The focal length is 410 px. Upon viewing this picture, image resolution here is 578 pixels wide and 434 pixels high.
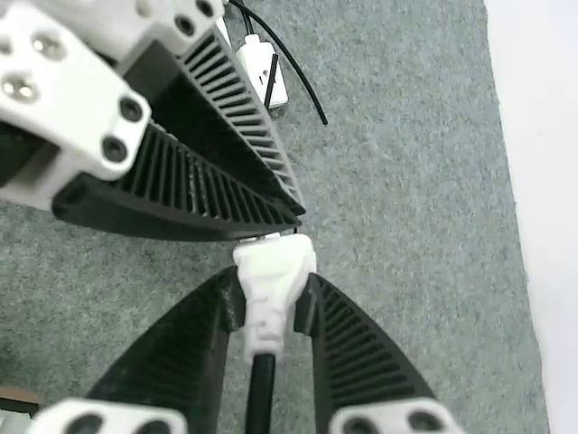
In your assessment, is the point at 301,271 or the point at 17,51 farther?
the point at 301,271

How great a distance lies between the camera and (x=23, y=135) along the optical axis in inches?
2.87

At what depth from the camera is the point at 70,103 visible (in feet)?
0.248

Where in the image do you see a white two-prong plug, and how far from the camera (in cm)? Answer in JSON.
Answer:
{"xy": [273, 268], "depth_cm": 12.9}

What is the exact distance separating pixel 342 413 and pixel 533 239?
480 millimetres

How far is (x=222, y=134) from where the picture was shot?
0.431 ft

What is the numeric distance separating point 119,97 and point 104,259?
22.7cm

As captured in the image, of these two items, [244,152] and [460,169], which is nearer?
[244,152]

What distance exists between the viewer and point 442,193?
444 millimetres

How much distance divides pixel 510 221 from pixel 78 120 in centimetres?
51.7

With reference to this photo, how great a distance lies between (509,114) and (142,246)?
43.6 cm

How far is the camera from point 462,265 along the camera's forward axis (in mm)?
444

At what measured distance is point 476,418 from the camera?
0.427 m

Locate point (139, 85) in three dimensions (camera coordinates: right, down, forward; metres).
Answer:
(-0.039, -0.034, 0.109)

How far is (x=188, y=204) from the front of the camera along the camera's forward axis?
0.343 feet

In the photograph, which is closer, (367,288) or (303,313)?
(303,313)

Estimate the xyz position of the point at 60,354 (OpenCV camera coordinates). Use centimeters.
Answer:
(-14.5, 9.2, 26.6)

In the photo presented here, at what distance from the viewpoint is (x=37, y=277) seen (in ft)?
0.872
